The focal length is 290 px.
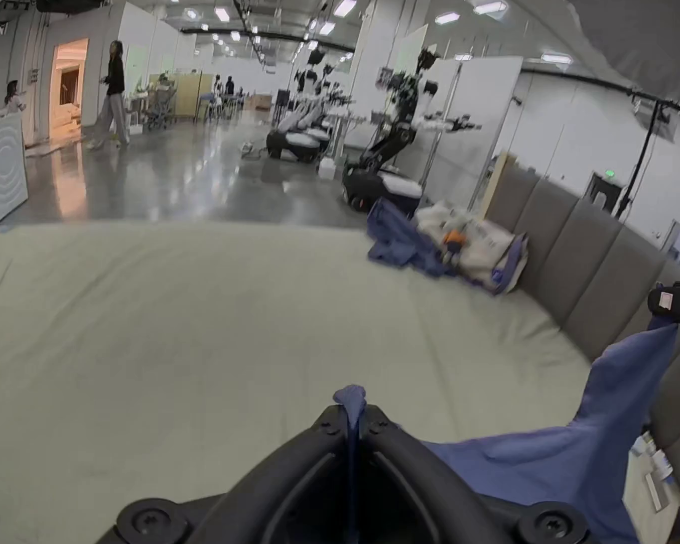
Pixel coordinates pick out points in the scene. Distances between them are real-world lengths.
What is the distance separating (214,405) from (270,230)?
0.539 metres

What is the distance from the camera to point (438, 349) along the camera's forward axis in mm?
503

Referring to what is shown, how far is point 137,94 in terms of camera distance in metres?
4.191

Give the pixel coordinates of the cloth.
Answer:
[355,403]

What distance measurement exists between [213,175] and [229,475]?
3041 millimetres

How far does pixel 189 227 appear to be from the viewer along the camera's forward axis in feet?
2.288

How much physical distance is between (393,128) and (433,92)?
0.481 metres

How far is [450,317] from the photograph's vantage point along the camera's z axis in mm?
596

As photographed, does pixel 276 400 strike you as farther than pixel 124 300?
No

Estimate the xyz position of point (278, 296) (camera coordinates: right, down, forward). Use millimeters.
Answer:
(-119, 46, 542)

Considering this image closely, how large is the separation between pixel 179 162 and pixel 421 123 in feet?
9.259

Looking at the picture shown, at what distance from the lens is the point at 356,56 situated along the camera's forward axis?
4.585 m

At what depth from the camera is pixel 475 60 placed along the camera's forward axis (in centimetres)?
224.9

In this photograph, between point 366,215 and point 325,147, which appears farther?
point 325,147

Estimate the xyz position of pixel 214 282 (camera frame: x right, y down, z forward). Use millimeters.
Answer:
(-250, 19, 533)

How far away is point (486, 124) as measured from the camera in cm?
219.8

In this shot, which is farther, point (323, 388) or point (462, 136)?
point (462, 136)

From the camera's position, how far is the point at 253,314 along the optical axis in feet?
1.587
